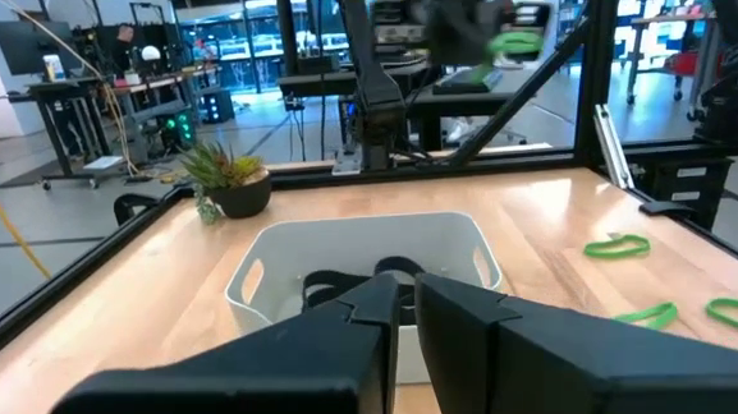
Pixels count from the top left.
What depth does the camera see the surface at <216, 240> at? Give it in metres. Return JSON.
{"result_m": 0.57}

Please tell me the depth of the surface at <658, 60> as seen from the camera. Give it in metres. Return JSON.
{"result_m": 4.05}

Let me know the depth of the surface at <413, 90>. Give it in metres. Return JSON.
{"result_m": 1.21}

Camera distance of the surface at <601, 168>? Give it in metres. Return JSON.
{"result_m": 0.69}

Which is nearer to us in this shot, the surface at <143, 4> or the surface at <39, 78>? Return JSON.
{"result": "surface at <39, 78>"}

